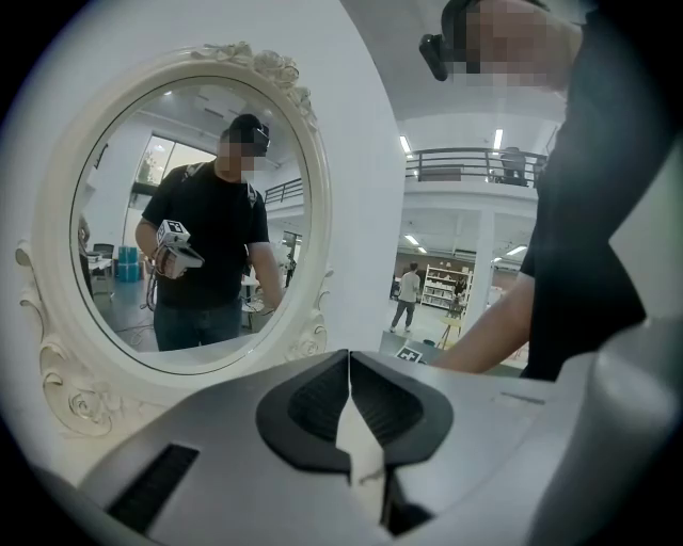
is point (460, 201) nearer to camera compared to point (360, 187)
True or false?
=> false
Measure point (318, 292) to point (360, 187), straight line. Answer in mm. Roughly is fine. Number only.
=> 389
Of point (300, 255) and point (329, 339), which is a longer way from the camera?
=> point (329, 339)
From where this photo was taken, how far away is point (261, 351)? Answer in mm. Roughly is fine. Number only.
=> 325
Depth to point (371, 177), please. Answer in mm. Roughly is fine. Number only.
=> 595
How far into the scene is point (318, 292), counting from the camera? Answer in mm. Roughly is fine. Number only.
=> 428
